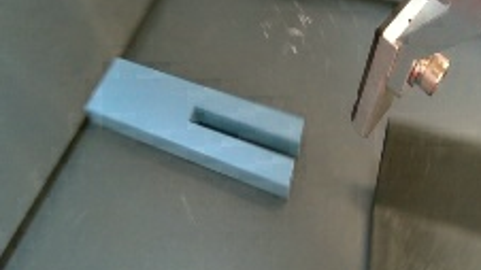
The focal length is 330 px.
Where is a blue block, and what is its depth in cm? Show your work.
Pixel: (252, 143)
Edge pixels: (98, 85), (292, 157)
Span in pixels = sqrt((292 - 98)^2 + (157 - 85)^2) = 207 px
Physical span ≈ 14.7 cm
Depth = focal length * physical span / span in pixels = 330 * 14.7 / 207 = 23.4 cm
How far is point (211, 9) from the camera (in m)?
0.304
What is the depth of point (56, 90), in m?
0.230
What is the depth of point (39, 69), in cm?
22.4
